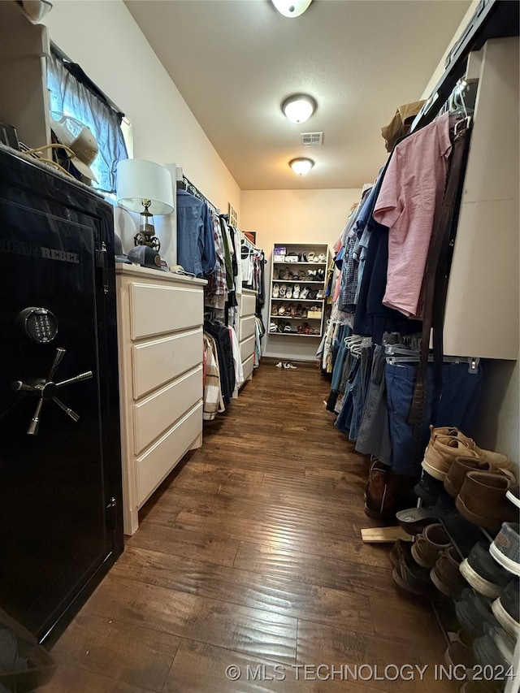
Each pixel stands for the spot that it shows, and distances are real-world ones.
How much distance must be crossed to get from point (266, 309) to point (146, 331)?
348cm

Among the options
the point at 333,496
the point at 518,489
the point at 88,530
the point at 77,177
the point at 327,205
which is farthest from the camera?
the point at 327,205

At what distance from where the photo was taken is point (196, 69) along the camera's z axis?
202 cm

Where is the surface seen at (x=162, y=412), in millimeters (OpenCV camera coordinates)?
(-471, 316, 1257)

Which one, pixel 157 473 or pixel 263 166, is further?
pixel 263 166

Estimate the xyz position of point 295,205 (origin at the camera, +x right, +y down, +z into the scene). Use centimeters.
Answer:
(56, -225, 418)

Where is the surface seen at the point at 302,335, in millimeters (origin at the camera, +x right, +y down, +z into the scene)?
(721, -178, 4418)

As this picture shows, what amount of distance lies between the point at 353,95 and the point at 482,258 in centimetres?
222

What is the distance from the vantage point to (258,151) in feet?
10.1

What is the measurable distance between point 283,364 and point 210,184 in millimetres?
2643

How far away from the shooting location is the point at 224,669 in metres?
0.75

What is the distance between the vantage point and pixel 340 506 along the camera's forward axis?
1.36 m

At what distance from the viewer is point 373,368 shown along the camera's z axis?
1.16m

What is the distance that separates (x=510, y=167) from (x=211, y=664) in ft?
5.72

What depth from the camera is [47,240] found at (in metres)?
0.68

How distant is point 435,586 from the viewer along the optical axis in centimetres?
85

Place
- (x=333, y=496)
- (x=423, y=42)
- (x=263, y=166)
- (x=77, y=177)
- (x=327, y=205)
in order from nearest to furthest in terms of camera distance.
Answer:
(x=77, y=177)
(x=333, y=496)
(x=423, y=42)
(x=263, y=166)
(x=327, y=205)

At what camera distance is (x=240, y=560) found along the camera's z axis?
1.05 metres

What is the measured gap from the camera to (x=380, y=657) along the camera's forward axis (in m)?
0.78

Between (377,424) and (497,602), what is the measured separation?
1.90ft

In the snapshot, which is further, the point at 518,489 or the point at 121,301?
the point at 121,301

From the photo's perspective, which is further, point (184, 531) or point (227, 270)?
point (227, 270)

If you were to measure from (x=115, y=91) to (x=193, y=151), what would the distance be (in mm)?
1111
